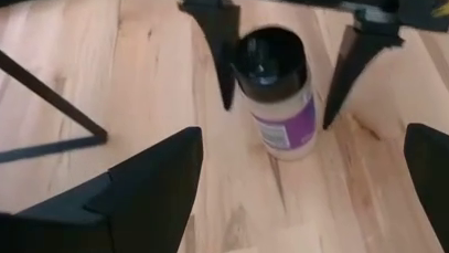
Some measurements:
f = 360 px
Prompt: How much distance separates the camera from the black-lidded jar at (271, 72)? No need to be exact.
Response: Somewhere near 20 centimeters.

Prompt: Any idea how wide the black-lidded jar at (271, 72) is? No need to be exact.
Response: I'd put it at 4 centimeters.

